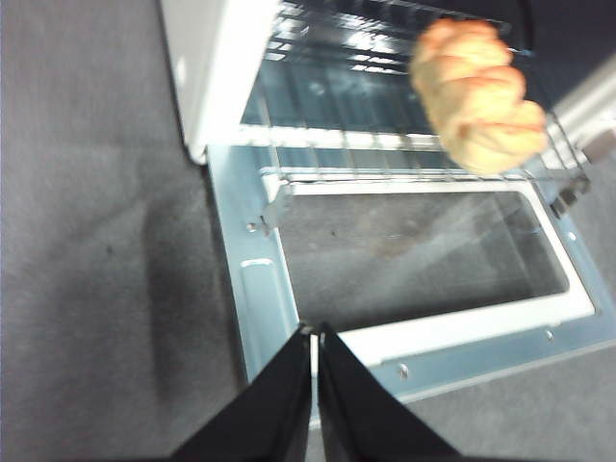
From the end effector fingertips to the bread near 472,91 it is 0.186 metres.
